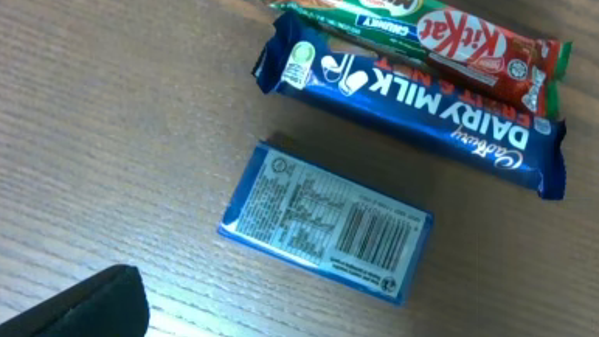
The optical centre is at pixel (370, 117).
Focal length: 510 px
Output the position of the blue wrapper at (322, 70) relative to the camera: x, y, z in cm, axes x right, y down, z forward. (-2.1, -2.0, 21.2)
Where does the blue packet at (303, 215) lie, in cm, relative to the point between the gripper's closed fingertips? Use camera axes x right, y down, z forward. (-2.5, 0.4, 9.9)
